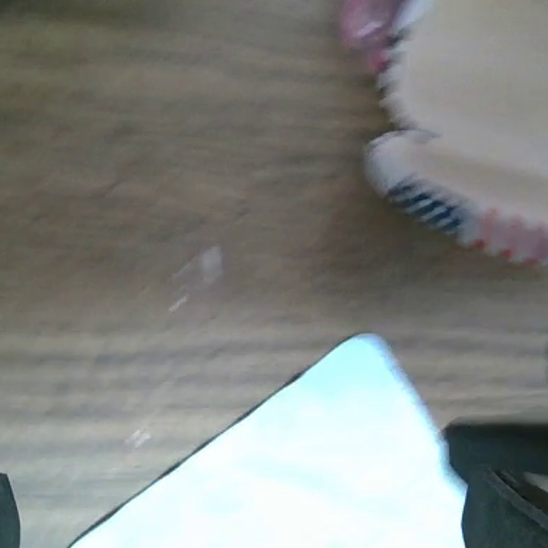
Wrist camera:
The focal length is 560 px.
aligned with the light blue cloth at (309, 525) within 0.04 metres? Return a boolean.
false
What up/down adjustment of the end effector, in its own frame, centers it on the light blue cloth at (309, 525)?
down by 0.090 metres
